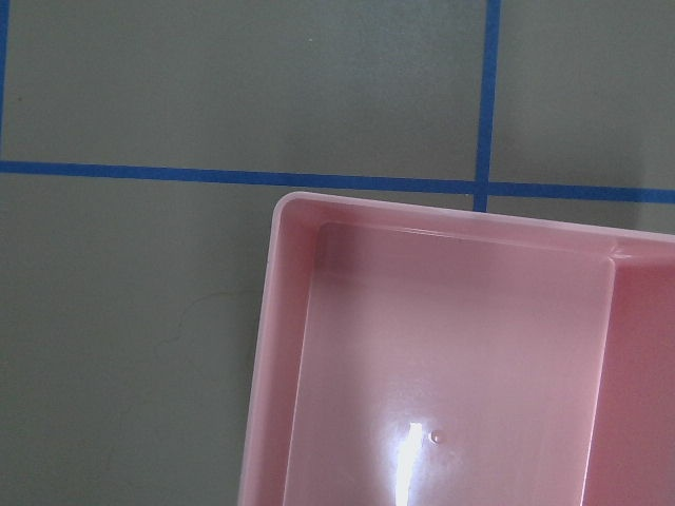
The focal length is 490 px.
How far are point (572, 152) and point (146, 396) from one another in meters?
0.386

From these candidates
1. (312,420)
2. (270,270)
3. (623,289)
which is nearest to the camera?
(270,270)

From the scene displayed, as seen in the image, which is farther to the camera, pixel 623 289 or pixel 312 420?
pixel 312 420

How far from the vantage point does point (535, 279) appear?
1.186 feet

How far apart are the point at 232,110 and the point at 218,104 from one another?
0.040ft

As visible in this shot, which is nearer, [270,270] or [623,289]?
[270,270]

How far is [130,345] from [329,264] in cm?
17.9

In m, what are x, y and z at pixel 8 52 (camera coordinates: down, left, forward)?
(-0.169, 0.279, 0.410)

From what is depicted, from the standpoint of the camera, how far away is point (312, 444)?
1.257 feet

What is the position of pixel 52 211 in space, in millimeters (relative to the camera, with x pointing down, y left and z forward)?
(-34, 240, 408)

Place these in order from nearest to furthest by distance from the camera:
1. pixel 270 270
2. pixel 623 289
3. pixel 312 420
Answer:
pixel 270 270 → pixel 623 289 → pixel 312 420

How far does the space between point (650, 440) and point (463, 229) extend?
17.1 centimetres

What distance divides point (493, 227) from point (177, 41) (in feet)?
0.950

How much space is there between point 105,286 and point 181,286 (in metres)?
0.066

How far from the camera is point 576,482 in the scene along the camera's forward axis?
36.2 centimetres

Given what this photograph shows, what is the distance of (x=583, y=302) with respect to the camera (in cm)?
36.0

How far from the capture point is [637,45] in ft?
1.168

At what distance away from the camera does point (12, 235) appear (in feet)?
1.353

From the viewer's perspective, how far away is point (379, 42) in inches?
14.81

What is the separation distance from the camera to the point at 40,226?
0.409 metres

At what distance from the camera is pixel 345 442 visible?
0.380 m

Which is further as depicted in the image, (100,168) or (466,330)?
(100,168)

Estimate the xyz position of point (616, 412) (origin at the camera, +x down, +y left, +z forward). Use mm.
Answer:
(112, -192, 337)
